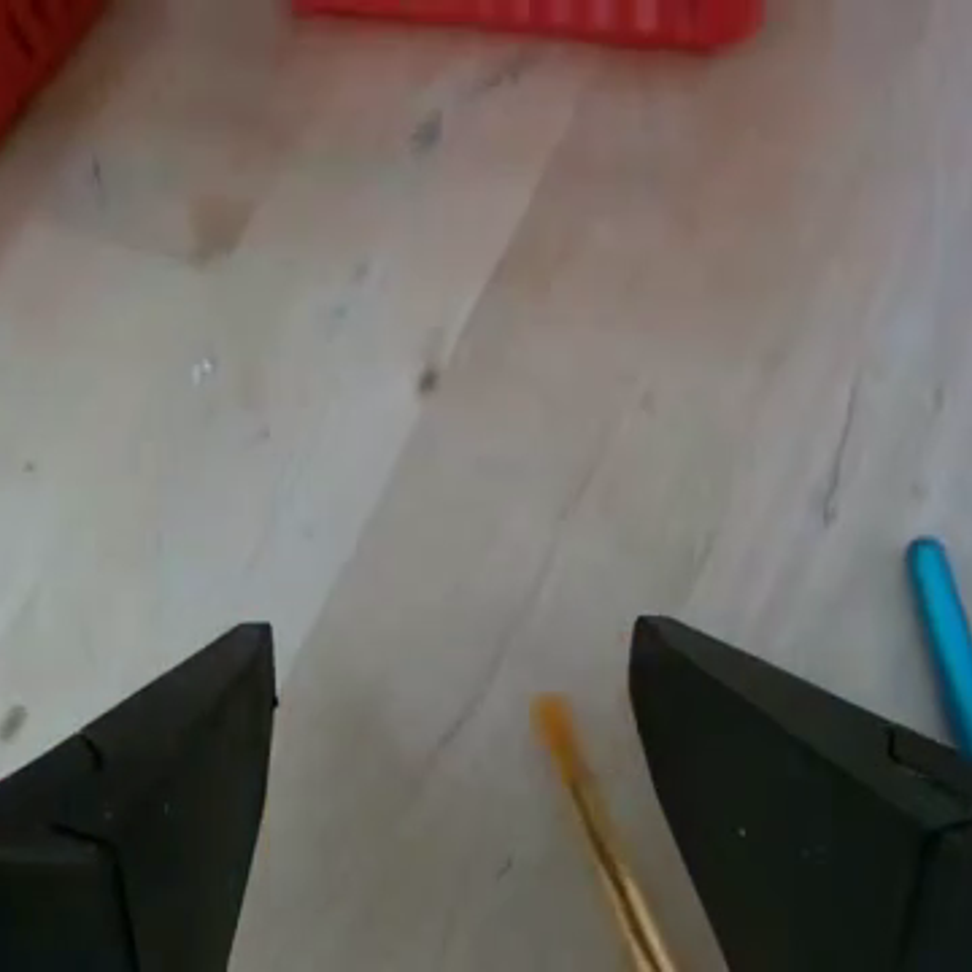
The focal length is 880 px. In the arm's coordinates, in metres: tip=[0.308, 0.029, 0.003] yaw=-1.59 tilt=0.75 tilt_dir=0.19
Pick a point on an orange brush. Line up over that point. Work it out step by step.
Orange brush: at (600, 838)
Where the gripper would land: (459, 673)
Error right in the picture ≈ 0.017 m
Error up in the picture ≈ -0.022 m
Picture right, in the arm's axes = (cos(yaw), sin(yaw)) = (cos(-1.59), sin(-1.59)) = (-0.019, -1.000)
Picture up, in the arm's axes = (-sin(yaw), cos(yaw)) = (1.000, -0.019)
Move = error right × picture right + error up × picture up = 0.017 × (-0.019, -1.000) + (-0.022) × (1.000, -0.019) = (-0.022, -0.017) m
Goal = tip + move = (0.308, 0.029) + (-0.022, -0.017) = (0.286, 0.012) m
Length of the move = √((-0.022)² + (-0.017)²) = 0.028 m
Lined up before moving (within 0.02 m)? 0.028 ≥ 0.02, so no
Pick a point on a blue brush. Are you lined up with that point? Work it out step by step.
Blue brush: at (954, 649)
Where the gripper would land: (459, 673)
Error right in the picture ≈ 0.063 m
Error up in the picture ≈ 0.000 m
Picture right, in the arm's axes = (cos(yaw), sin(yaw)) = (cos(-1.59), sin(-1.59)) = (-0.019, -1.000)
Picture up, in the arm's axes = (-sin(yaw), cos(yaw)) = (1.000, -0.019)
Move = error right × picture right + error up × picture up = 0.063 × (-0.019, -1.000) + 0.000 × (1.000, -0.019) = (-0.001, -0.063) m
Goal = tip + move = (0.308, 0.029) + (-0.001, -0.063) = (0.307, -0.034) m
Length of the move = √((-0.001)² + (-0.063)²) = 0.063 m
Lined up (within 0.02 m)? 0.063 ≥ 0.02, so no
